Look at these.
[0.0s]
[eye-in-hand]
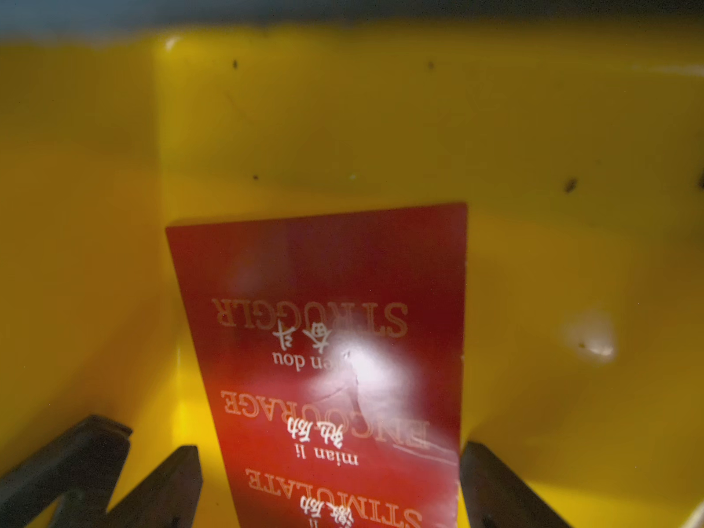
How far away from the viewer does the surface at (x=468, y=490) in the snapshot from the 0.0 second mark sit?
Approx. 0.087 m.
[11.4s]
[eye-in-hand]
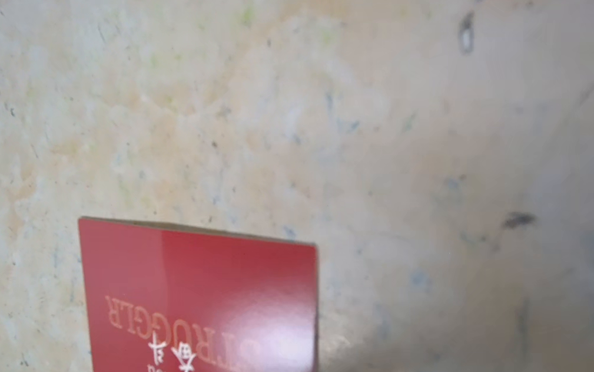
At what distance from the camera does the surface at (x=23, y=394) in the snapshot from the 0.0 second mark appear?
Approx. 0.060 m.
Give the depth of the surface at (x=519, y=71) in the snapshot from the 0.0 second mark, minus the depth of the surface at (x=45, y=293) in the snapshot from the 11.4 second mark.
-0.089 m.
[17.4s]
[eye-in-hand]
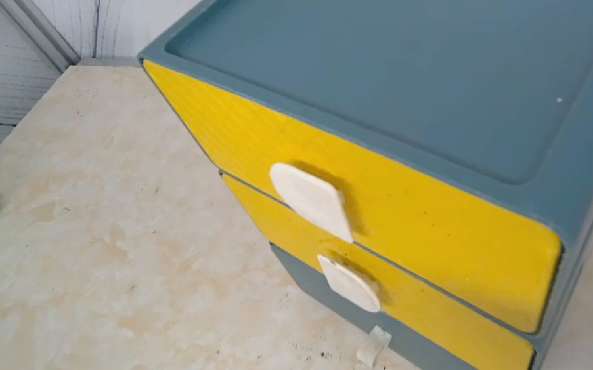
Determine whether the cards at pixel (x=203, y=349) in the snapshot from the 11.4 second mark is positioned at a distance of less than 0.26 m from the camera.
Yes.
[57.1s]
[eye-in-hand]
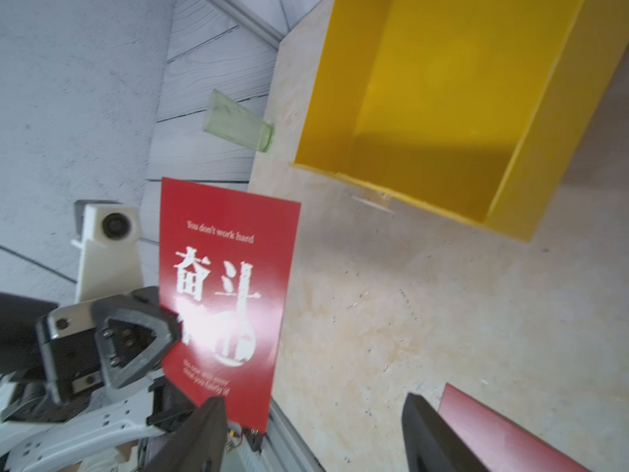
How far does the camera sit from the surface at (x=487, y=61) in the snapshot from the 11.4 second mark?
Approx. 0.070 m.
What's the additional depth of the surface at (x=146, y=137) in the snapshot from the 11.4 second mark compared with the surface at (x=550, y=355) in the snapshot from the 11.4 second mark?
Approx. 0.049 m.
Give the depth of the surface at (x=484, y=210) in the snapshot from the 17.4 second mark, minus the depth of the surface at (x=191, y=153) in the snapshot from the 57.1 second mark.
-0.578 m.
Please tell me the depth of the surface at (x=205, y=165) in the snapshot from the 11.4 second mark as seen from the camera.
Approx. 0.103 m.
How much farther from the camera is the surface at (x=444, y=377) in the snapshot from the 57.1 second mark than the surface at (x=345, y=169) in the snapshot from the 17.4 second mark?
0.077 m.
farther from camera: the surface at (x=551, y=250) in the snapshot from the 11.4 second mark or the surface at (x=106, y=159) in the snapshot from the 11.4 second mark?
The surface at (x=106, y=159) in the snapshot from the 11.4 second mark.
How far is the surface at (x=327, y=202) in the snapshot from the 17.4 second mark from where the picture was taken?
Approx. 0.166 m.
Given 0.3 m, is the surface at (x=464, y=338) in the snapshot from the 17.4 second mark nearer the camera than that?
Yes.
